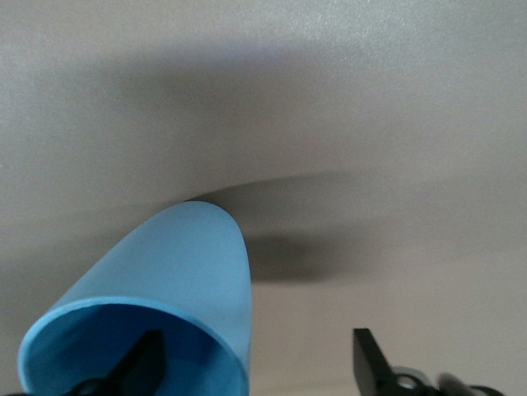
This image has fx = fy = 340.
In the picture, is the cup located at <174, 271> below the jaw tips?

no

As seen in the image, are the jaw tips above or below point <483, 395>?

above

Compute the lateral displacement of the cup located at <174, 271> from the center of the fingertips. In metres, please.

left 0.029 metres

